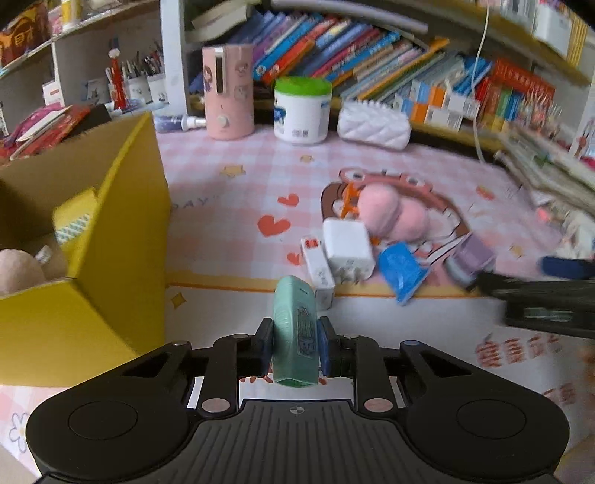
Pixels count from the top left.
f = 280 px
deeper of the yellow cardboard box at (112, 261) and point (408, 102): point (408, 102)
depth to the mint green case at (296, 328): 13.1 centimetres
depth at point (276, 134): 42.3 centimetres
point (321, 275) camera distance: 20.5 centimetres
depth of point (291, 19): 39.3 centimetres
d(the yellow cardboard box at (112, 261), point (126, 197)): 5.3 centimetres
